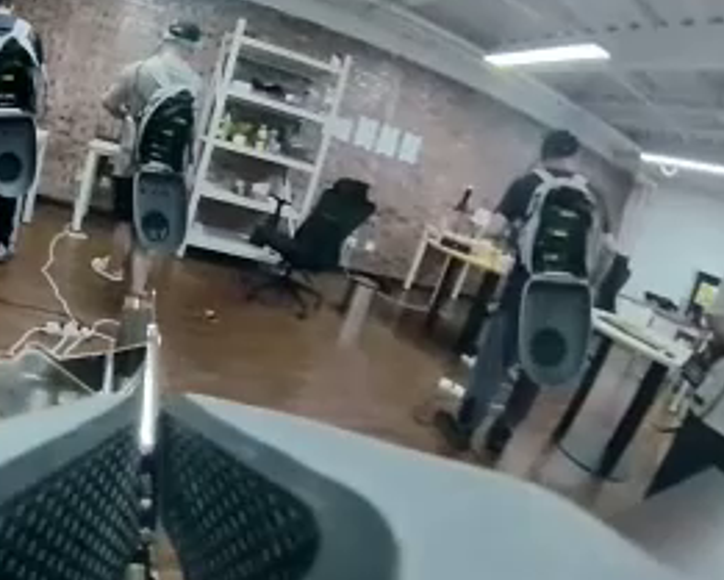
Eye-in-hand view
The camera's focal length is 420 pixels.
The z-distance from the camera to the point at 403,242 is 502.1 cm.
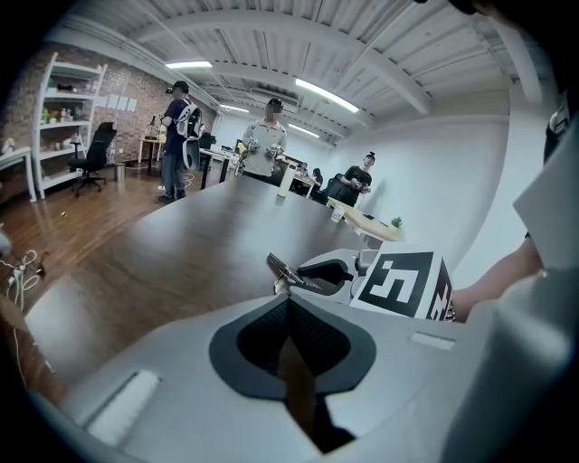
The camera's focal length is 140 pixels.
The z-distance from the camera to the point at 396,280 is 9.1 cm.
